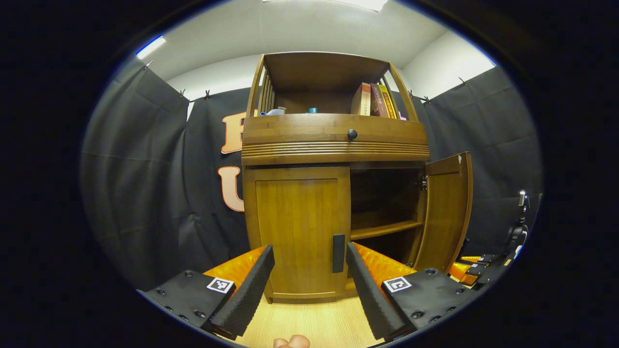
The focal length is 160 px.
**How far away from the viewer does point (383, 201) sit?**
Point (383, 201) sits about 69.1 cm away.

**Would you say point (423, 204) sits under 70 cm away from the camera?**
Yep.

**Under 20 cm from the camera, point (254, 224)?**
Nope.

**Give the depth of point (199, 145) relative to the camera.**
Point (199, 145) sits about 87.8 cm away.

